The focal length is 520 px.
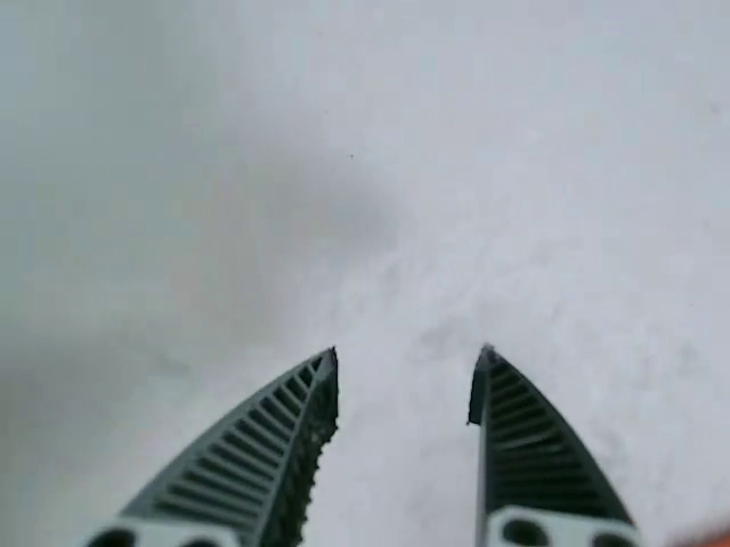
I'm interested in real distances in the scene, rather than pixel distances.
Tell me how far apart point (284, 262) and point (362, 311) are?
0.097 feet

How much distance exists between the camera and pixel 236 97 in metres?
0.165

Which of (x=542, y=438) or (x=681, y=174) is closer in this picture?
(x=542, y=438)

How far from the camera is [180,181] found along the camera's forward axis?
0.526ft

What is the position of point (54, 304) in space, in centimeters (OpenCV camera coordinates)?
(-8.7, 1.1, 15.1)

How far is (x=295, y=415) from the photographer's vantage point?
4.07 inches

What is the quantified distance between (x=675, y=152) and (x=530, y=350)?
0.096m

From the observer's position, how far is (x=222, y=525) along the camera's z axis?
0.078 meters

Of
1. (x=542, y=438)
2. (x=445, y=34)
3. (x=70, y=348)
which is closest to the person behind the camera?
(x=542, y=438)

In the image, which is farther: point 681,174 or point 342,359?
point 681,174

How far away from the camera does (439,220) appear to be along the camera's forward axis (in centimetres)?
17.7

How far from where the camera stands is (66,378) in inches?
5.90

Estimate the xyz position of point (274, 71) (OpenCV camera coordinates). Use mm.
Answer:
(-25, -63, 167)

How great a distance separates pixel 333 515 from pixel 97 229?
0.371ft

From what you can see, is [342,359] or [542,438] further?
[342,359]

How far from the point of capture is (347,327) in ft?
0.548

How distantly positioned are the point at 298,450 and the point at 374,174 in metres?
0.102

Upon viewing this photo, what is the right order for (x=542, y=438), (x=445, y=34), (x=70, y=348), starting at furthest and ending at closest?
(x=445, y=34), (x=70, y=348), (x=542, y=438)

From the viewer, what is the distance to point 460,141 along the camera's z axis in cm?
18.0

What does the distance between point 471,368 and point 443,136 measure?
8.0cm

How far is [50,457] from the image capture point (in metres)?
0.147

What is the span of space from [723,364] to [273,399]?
185mm

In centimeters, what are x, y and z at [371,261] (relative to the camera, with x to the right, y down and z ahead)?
(0.6, -0.2, 17.1)
